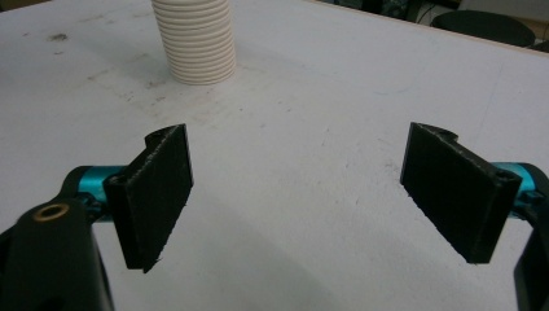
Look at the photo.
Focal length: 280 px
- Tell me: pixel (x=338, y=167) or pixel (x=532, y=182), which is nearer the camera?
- Pixel (x=532, y=182).
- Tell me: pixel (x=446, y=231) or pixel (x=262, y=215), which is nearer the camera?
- Pixel (x=446, y=231).
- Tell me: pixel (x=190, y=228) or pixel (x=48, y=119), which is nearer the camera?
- Pixel (x=190, y=228).
